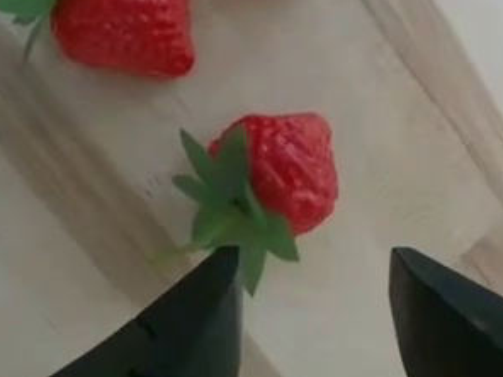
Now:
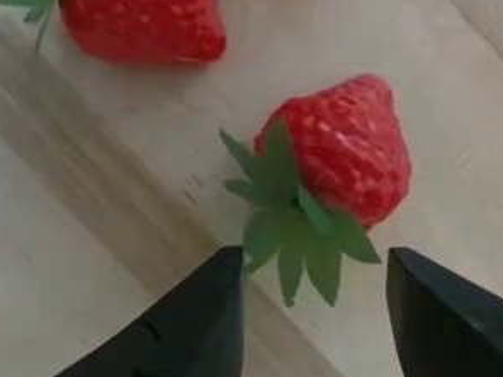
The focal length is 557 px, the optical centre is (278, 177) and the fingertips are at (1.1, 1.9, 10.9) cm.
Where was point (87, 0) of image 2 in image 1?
[77, 15]
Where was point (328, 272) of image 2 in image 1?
[256, 268]
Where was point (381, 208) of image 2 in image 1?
[311, 218]
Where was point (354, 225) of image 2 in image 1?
[284, 229]
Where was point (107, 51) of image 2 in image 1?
[90, 60]
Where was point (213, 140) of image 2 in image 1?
[173, 142]
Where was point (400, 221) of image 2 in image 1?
[326, 231]
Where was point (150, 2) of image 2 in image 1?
[134, 24]
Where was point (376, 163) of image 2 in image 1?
[314, 178]
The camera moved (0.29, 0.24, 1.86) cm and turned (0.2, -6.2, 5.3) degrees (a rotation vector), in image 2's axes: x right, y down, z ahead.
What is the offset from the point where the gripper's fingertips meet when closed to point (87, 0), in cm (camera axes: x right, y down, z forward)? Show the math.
Same point in image 1: (77, 15)
Lens distortion: small
Corrected for the turn = (77, 15) rotated by (-0.2, 6.2, -5.3) degrees = (130, 38)
Parallax in x = 130 - 87 = 43 px
Pixels from centre = 130 - 278 = -148 px
Depth = (focal length × move right - pixels from centre × move ahead) / parallax = (557 × 0.29 - (-148) × 1.86) / 43 = (161.53 - (-275.28)) / 43 = 436.81 / 43 = 10.2 cm
Right of the camera = (x - centre x) × depth / focal length = (87 - 278) × 10.2 / 557 = -3.5 cm
Down from the camera = (y - centre y) × depth / focal length = (0 - 177) × 10.2 / 557 = -3.2 cm
Offset = (right, down, depth) - fingertips = (-3.5, -3.2, 10.2) - (1.1, 1.9, 10.9) = (-4.6, -5.1, -0.7) cm
Between the fingers? no
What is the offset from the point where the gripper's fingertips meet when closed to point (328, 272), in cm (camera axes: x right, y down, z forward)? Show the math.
Same point in image 1: (256, 268)
Lens distortion: small
Corrected for the turn = (256, 268) rotated by (-0.2, 6.2, -5.3) degrees = (325, 269)
Parallax in x = 325 - 328 = -3 px, too small to triangulate
Depth ≈ 12.9 cm
Right of the camera = (x - centre x) × depth / focal length = (328 - 278) × 12.9 / 557 = 1.2 cm
Down from the camera = (y - centre y) × depth / focal length = (272 - 177) × 12.9 / 557 = 2.2 cm
Offset = (right, down, depth) - fingertips = (1.2, 2.2, 12.9) - (1.1, 1.9, 10.9) = (0.1, 0.3, 2.0) cm
Between the fingers? no
